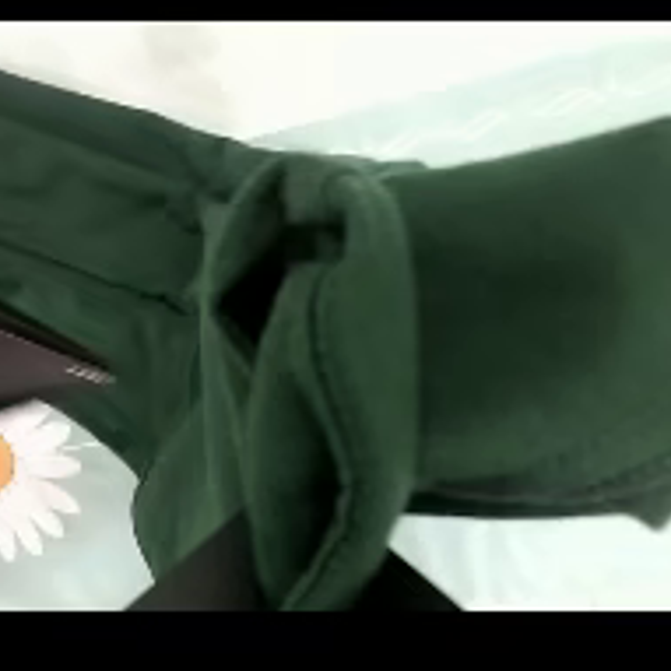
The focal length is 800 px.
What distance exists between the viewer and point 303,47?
15.10 inches

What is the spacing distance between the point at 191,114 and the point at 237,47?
0.039 metres

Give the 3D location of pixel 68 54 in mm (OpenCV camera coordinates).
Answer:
(-136, -143, 406)

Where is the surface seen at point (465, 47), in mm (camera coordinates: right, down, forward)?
(58, -129, 370)

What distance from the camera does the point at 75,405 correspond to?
17.28 inches

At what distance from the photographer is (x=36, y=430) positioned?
0.453 meters

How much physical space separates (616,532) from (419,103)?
0.751ft

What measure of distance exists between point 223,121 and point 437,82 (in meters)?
0.104

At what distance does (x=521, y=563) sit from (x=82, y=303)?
0.266 m

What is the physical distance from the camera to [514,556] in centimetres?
41.8

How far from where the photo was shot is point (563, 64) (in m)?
0.365

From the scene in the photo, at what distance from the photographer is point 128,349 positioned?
420 millimetres

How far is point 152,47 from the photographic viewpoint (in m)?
0.397

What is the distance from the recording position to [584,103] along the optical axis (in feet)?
1.202

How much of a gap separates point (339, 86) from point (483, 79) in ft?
0.216

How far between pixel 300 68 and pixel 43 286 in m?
0.174

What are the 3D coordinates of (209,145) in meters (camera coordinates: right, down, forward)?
(-0.063, -0.094, 0.399)

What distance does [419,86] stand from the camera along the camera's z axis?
37.7cm
